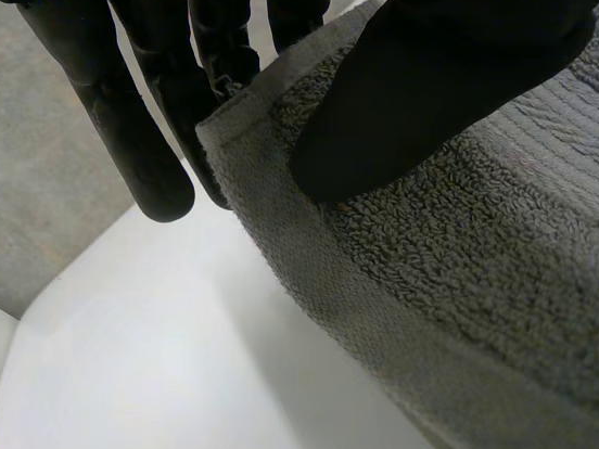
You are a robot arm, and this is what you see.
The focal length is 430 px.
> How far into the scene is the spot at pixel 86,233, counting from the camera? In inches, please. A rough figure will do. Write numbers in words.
Twenty-one inches.
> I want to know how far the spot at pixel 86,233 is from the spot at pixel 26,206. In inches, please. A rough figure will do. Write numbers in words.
Three inches.
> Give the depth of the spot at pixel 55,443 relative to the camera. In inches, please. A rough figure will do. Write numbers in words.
Eleven inches.
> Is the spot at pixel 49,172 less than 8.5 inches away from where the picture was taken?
No.
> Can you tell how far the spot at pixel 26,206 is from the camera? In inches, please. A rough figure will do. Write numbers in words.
Twenty inches.
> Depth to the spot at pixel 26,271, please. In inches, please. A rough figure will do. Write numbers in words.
Twenty-one inches.
